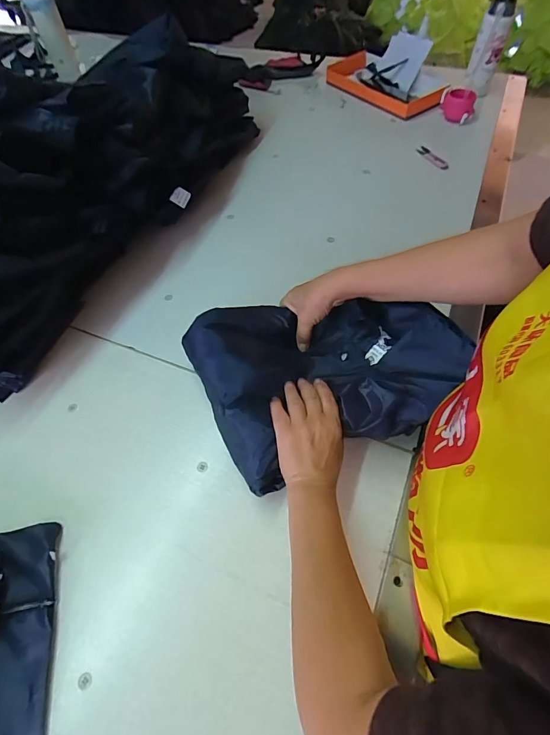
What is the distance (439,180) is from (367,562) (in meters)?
0.895

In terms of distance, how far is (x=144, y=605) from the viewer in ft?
1.355

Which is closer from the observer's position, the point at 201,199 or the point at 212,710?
the point at 212,710

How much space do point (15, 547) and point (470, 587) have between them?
1.576ft

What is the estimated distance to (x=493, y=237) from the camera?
37.7 cm

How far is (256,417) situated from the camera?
432 mm

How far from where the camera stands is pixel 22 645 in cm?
38.7

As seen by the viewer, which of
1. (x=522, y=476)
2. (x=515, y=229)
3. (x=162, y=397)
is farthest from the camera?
(x=162, y=397)

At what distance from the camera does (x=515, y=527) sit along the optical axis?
0.606 feet

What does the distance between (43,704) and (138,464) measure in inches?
9.55

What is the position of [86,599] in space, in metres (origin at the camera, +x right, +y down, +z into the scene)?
(-0.209, 0.257, 0.414)

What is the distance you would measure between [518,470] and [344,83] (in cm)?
118.0

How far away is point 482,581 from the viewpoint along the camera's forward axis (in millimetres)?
200

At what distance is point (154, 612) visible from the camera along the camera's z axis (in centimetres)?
40.9

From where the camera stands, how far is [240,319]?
0.513 metres

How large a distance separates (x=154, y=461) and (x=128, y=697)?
23.8 cm

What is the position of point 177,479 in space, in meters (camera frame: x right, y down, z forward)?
(-0.126, 0.144, 0.483)

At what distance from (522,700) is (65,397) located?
1.927 ft

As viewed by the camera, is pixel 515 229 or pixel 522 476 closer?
pixel 522 476

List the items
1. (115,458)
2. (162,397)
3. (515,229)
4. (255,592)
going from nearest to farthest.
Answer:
(515,229) < (255,592) < (115,458) < (162,397)

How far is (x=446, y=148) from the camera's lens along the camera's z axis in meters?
0.906

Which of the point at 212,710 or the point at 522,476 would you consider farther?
the point at 212,710

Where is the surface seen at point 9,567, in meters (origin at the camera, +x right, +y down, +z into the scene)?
(-0.303, 0.228, 0.426)
